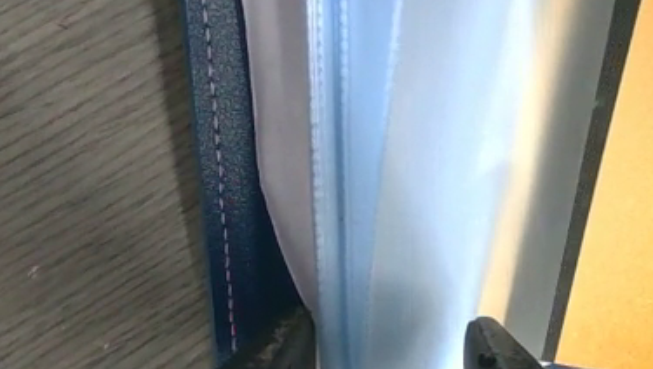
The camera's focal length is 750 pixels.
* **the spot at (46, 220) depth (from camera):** 0.134 meters.
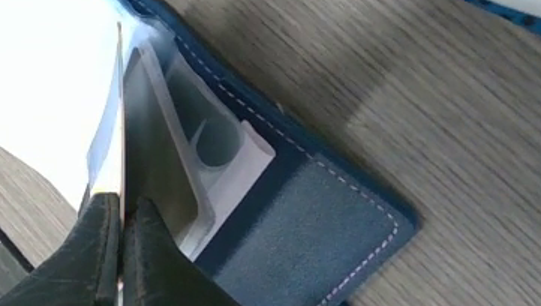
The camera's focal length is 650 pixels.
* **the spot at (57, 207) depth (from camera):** 0.253 meters.
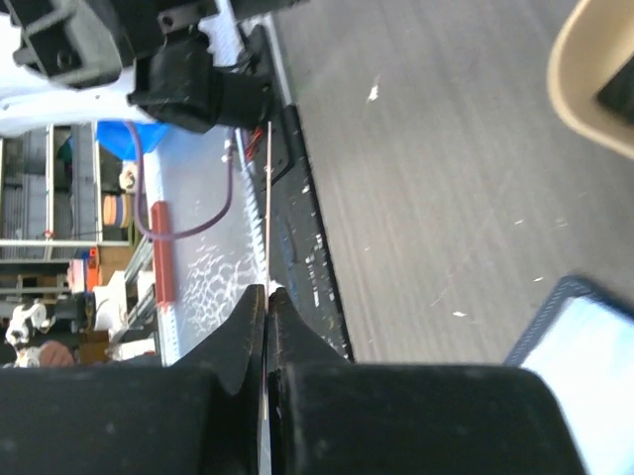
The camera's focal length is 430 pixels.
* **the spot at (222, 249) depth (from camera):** 0.601 meters.
